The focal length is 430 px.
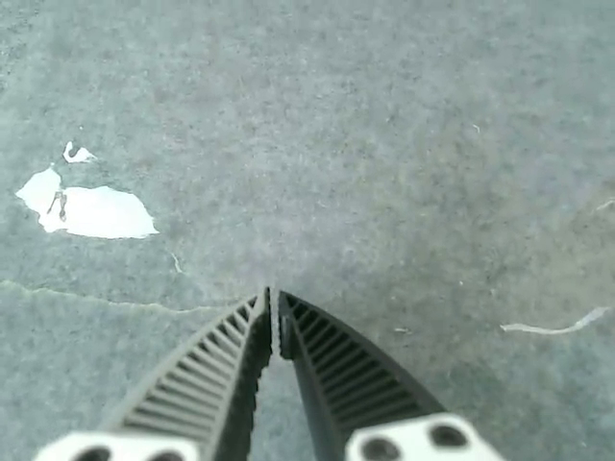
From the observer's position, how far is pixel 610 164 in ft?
0.68

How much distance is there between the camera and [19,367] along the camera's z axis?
0.572 ft

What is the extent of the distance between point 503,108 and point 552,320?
10.8cm

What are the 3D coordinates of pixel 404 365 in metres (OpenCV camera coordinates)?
(0.039, 0.054, 0.175)

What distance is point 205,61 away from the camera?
23.4cm

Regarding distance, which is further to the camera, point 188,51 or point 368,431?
point 188,51

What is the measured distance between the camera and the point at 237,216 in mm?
199

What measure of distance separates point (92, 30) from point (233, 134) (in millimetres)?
109

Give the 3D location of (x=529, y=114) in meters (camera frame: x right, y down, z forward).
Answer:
(0.113, -0.059, 0.220)

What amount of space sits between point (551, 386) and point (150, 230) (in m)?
0.18

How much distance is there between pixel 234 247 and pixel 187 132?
67 millimetres

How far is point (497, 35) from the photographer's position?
24.0 centimetres

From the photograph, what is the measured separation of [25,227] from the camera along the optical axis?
0.649 feet

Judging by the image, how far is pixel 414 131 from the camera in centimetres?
21.8

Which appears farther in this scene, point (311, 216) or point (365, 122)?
point (365, 122)

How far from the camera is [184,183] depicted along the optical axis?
20.6 cm

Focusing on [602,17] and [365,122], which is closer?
[365,122]
